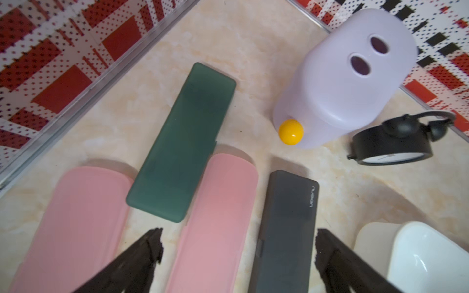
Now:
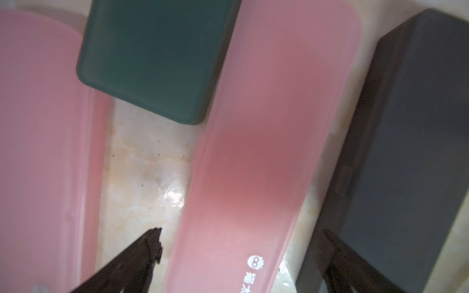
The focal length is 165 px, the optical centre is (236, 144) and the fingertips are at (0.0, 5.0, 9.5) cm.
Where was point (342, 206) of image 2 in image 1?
[258, 263]
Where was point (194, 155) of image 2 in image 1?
[178, 238]
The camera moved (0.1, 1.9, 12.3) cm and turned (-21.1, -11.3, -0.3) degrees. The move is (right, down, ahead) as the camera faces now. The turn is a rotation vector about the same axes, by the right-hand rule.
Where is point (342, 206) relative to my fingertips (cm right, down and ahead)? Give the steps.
In image 1: (258, 263)
Lens distortion: small
Corrected for the turn = (258, 263) rotated by (21.1, 11.3, 0.3) degrees = (286, 190)
Shift in x = 286 - 342 = -56 px
Pixels from centre = 286 - 236 = 50 px
Depth = (focal length · move right - pixels from centre · move ahead) / shift = (165 · 0.1 - 50 · 12.3) / (-56) = (16.5 - 615) / (-56) = -598.5 / (-56) = 10.7 cm
Right of the camera ≈ 6.8 cm
Down from the camera ≈ 3.8 cm
Offset = (right, down, depth) - fingertips = (6.8, 3.8, 10.7) - (0.0, 5.0, 9.5) = (6.8, -1.2, 1.2) cm
Would the fingertips close on that exact spot? no
